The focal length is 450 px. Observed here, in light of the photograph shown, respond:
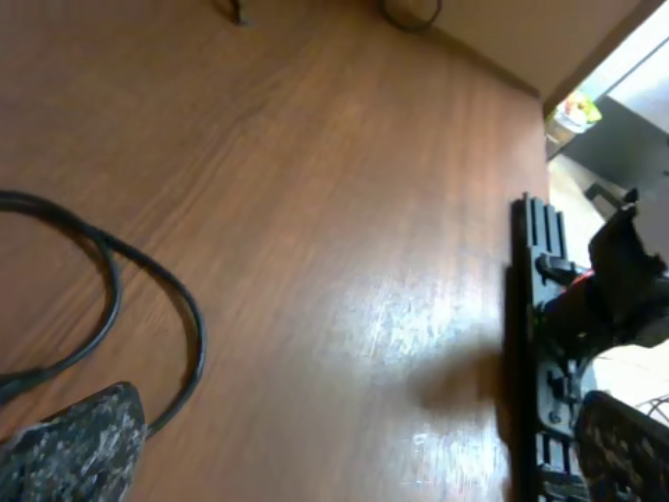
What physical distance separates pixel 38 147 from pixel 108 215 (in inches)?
3.08

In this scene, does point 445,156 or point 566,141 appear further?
point 566,141

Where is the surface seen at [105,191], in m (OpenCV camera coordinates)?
(-0.175, -0.045, 0.359)

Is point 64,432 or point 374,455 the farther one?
point 374,455

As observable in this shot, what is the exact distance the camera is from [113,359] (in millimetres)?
295

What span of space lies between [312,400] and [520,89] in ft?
2.232

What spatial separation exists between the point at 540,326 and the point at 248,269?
27.0 cm

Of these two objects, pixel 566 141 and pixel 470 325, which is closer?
pixel 470 325

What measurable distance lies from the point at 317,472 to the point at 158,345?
0.442 feet

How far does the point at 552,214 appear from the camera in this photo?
0.547 metres

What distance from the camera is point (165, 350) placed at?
1.013ft

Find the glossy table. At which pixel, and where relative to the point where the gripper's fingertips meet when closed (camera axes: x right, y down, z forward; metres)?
[339,166], offset (0.000, -0.122, 0.381)

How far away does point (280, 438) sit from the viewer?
0.303 m

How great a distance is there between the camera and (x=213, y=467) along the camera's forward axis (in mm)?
280

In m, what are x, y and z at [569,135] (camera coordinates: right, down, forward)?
(1.227, -0.601, 2.267)

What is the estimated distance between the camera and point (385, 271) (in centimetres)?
42.0

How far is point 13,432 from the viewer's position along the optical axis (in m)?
0.257

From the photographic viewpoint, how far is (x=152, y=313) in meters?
0.320
